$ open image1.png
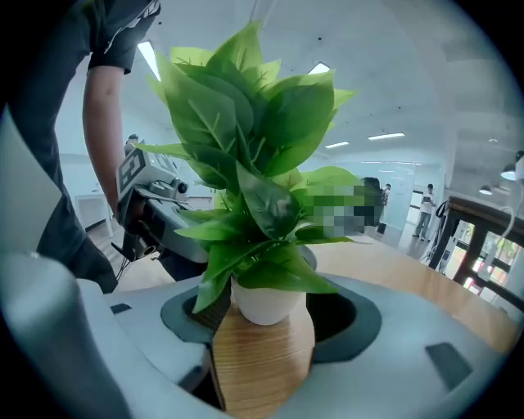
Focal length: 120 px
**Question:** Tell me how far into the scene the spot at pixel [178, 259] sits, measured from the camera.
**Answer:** 13.6 centimeters.

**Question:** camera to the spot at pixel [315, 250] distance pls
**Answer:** 36.8 centimeters.

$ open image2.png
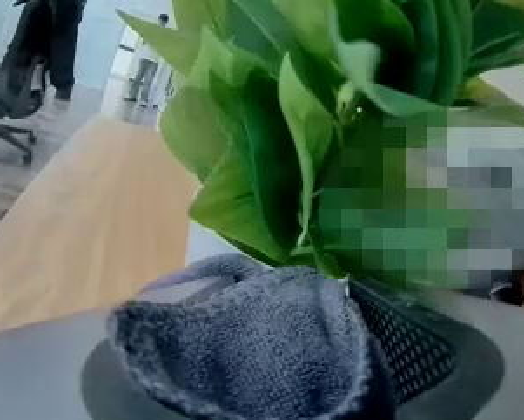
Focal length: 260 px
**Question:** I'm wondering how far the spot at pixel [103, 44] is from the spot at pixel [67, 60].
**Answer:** 329.4 centimeters.

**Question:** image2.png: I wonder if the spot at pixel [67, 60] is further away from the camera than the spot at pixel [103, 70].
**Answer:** Nope.

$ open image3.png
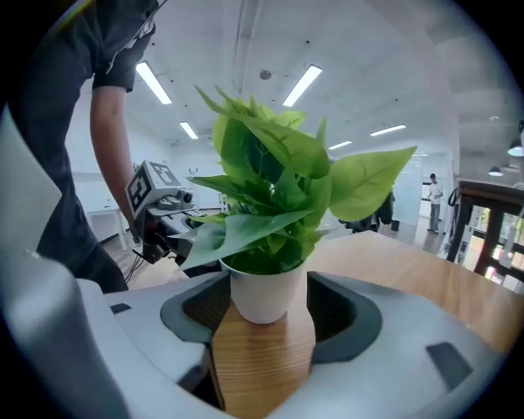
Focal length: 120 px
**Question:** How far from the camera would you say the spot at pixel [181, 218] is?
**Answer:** 19.2 centimeters.

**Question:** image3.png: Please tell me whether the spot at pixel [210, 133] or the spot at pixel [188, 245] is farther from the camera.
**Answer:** The spot at pixel [210, 133].

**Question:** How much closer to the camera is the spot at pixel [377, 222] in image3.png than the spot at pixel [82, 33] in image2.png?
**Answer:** 194.6 centimeters.

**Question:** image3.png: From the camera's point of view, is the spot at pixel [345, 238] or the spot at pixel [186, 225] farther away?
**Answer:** The spot at pixel [345, 238].

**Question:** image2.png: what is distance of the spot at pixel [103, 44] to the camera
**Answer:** 362.1 centimeters.

